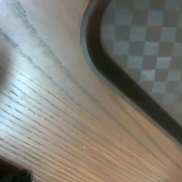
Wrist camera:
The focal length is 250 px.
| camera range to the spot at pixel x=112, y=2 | 18 cm. |
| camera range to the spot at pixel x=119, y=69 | 21 cm. |
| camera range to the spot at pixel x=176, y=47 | 20 cm. |
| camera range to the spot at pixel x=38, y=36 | 20 cm. |
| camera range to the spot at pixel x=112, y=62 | 21 cm. |
